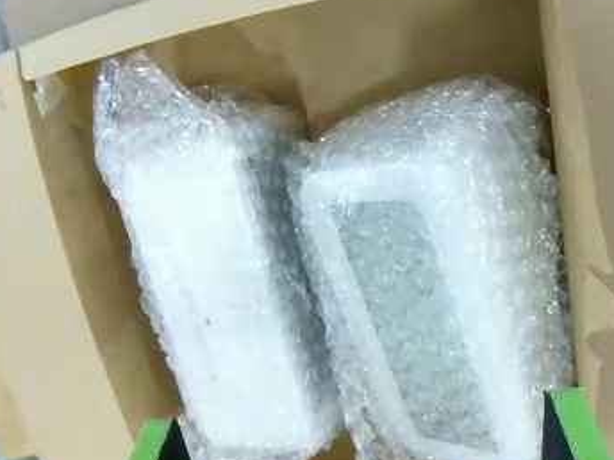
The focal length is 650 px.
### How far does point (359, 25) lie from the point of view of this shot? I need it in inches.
~10.3 in

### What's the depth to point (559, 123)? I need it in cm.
~17.6 cm

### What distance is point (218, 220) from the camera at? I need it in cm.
~22.5 cm

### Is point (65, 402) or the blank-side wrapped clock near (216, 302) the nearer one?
the blank-side wrapped clock near (216, 302)

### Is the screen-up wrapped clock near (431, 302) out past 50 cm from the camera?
nope

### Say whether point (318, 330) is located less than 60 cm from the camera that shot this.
yep

